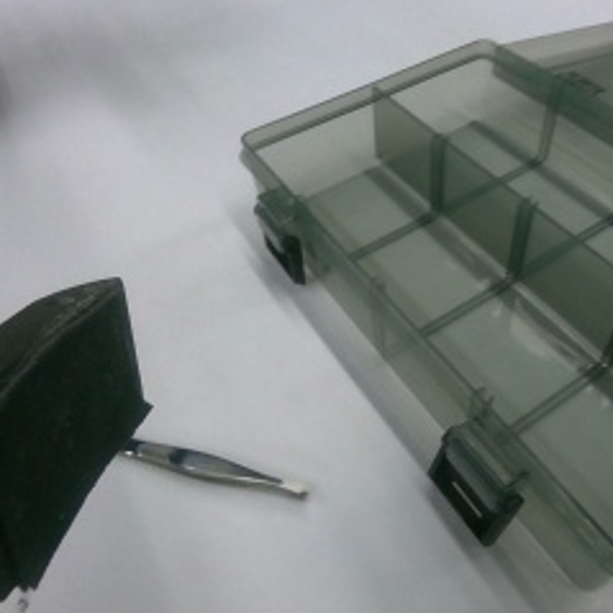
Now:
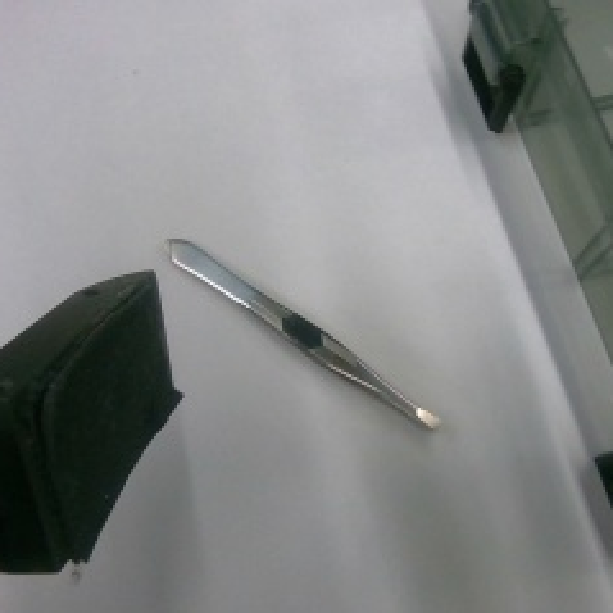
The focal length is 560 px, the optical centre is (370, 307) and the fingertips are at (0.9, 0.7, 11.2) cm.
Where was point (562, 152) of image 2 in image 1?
[343, 287]
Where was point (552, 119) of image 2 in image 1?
[331, 268]
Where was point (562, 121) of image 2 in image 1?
[336, 269]
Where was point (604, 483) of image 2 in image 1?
[440, 490]
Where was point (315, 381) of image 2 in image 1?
[201, 494]
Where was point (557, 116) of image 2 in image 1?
[332, 266]
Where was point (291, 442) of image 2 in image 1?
[191, 549]
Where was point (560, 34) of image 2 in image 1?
[308, 212]
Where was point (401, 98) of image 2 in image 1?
[231, 283]
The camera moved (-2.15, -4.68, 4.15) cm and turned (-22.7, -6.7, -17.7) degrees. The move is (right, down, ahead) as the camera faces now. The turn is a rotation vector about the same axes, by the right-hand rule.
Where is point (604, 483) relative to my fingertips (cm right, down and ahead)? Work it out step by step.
In image 1: (440, 490)
Lens distortion: small
Corrected for the turn = (440, 490) rotated by (22.7, 6.7, 17.7) degrees = (478, 288)
Shift in y = 288 - 483 = -195 px
Pixels from centre = 288 - 307 = -19 px
Depth = (focal length * move down - pixels from centre * move ahead) / shift = (560 * (-4.68) - (-19) * 4.15) / (-195) = (-2620.8 - (-78.85)) / (-195) = -2541.95 / (-195) = 13.0 cm
Right of the camera = (x - centre x) * depth / focal length = (604 - 370) * 13.0 / 560 = 5.4 cm
Down from the camera = (y - centre y) * depth / focal length = (483 - 307) * 13.0 / 560 = 4.1 cm
Offset = (right, down, depth) - fingertips = (5.4, 4.1, 13.0) - (0.9, 0.7, 11.2) = (4.5, 3.4, 1.8) cm
Is that point where the fingertips would close? no
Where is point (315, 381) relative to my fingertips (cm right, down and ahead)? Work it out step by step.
In image 1: (201, 494)
Lens distortion: small
Corrected for the turn = (201, 494) rotated by (22.7, 6.7, 17.7) degrees = (262, 220)
Shift in y = 220 - 381 = -161 px
Pixels from centre = 220 - 307 = -87 px
Depth = (focal length * move down - pixels from centre * move ahead) / shift = (560 * (-4.68) - (-87) * 4.15) / (-161) = (-2620.8 - (-361.05)) / (-161) = -2259.75 / (-161) = 14.0 cm
Right of the camera = (x - centre x) * depth / focal length = (315 - 370) * 14.0 / 560 = -1.4 cm
Down from the camera = (y - centre y) * depth / focal length = (381 - 307) * 14.0 / 560 = 1.9 cm
Offset = (right, down, depth) - fingertips = (-1.4, 1.9, 14.0) - (0.9, 0.7, 11.2) = (-2.3, 1.2, 2.8) cm
Is that point where the fingertips would close? no
